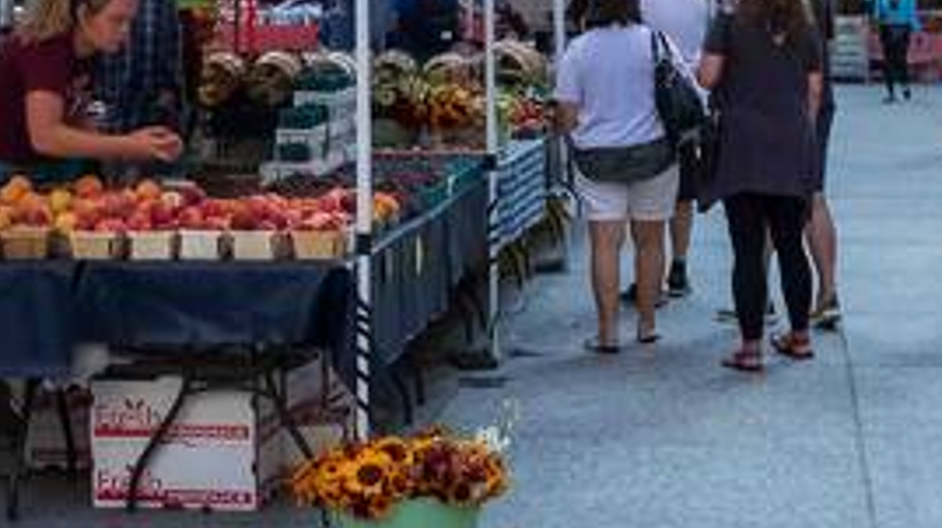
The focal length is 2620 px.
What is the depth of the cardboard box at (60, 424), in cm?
872.7
